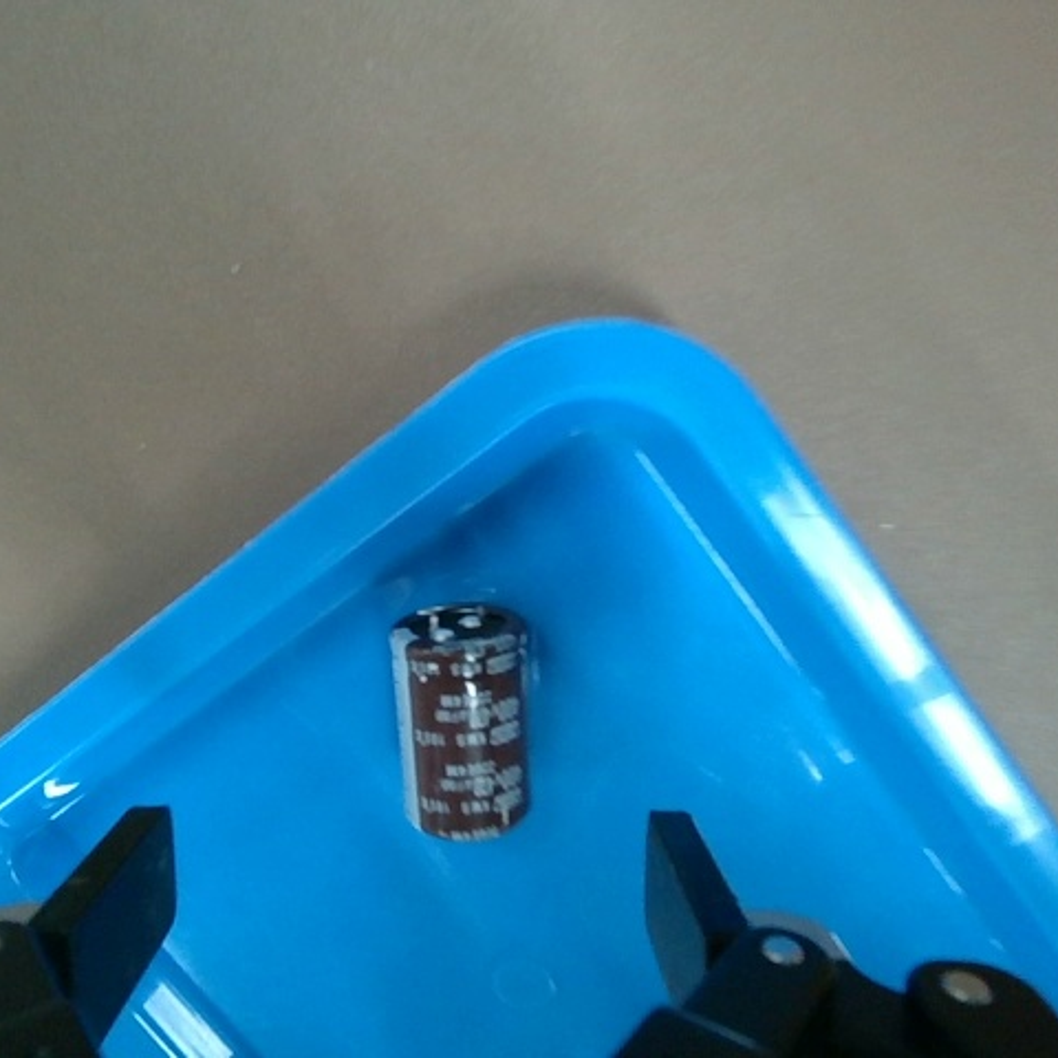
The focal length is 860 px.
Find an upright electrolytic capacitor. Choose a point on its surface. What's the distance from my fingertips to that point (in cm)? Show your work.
Where the fingertips would meet: pixel (409, 861), depth ≈ 16.4 cm
Upright electrolytic capacitor: pixel (461, 719), depth ≈ 17.9 cm
Ahead = object depth - fingertip depth = 17.9 - 16.4 = 1.5 cm
Right of the fingertips ≈ 1.0 cm
Down from the fingertips ≈ -2.4 cm
Distance = √(ahead² + right² + down²) = √(1.5² + 1.0² + (-2.4)²) = 3.0 cm
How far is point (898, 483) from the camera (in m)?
0.186
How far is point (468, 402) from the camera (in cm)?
16.2
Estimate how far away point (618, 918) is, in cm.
21.9
